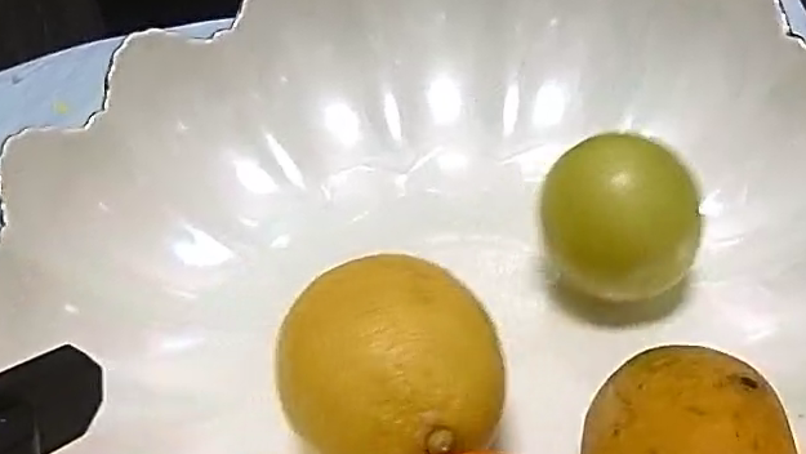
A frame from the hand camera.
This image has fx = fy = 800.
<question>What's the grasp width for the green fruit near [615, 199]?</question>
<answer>0.04 m</answer>
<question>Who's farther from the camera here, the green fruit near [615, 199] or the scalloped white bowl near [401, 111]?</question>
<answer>the scalloped white bowl</answer>
